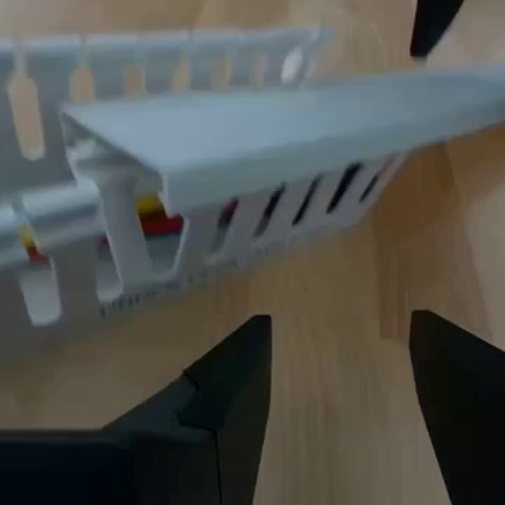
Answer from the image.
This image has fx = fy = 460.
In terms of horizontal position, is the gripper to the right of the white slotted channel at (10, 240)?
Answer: Yes
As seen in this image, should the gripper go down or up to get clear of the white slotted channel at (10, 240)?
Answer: Down
